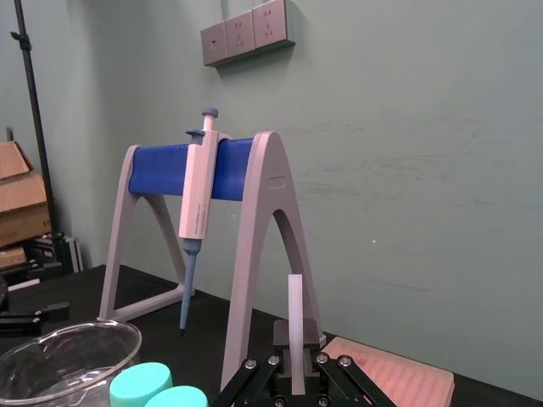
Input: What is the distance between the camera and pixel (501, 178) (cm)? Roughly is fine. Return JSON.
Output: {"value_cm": 54}
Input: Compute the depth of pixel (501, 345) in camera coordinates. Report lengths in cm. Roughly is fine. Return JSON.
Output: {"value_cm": 58}
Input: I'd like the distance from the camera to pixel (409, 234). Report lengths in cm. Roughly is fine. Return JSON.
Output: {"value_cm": 64}
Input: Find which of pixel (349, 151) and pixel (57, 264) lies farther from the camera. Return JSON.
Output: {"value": "pixel (349, 151)"}
